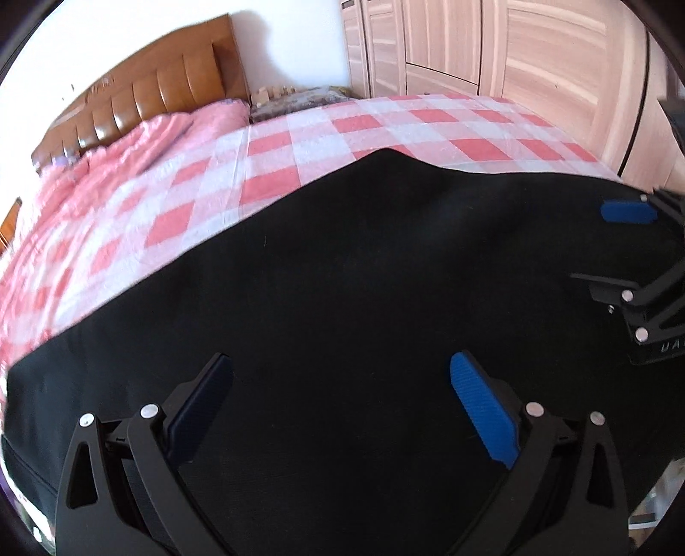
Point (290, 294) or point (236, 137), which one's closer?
Point (290, 294)
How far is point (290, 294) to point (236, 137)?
0.308 meters
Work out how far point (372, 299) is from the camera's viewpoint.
0.133 meters
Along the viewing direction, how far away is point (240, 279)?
0.143 meters
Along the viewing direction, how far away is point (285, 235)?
0.152 meters
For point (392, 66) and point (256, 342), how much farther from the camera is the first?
0.643 meters
